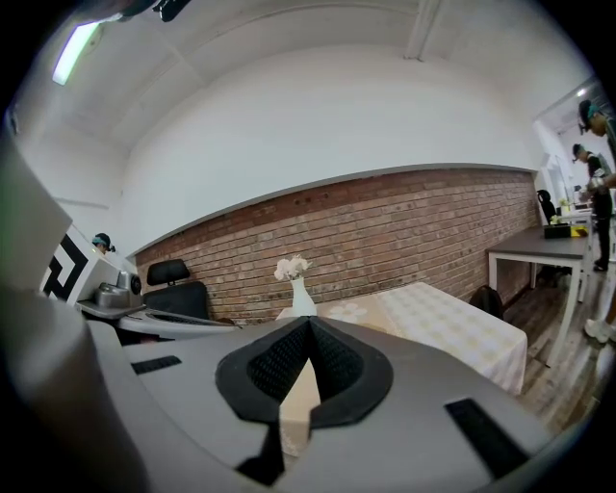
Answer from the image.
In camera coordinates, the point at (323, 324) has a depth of 9.9 centimetres.
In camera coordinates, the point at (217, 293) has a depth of 101.8 centimetres.
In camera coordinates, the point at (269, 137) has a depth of 79.7 centimetres.
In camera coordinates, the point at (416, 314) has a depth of 43.5 centimetres.
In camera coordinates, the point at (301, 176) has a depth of 78.7 centimetres.
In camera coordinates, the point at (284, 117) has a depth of 78.3 centimetres.
